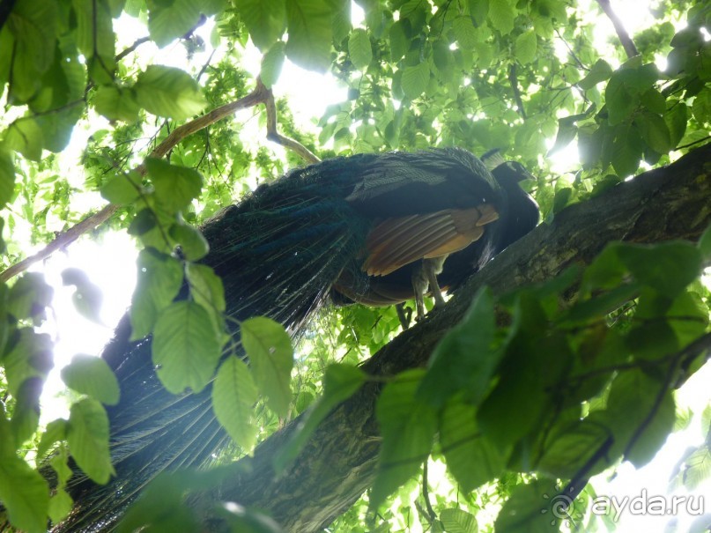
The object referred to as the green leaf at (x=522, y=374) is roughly 3.8 inches long.
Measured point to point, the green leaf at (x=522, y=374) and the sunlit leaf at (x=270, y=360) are 7.7 inches apart.
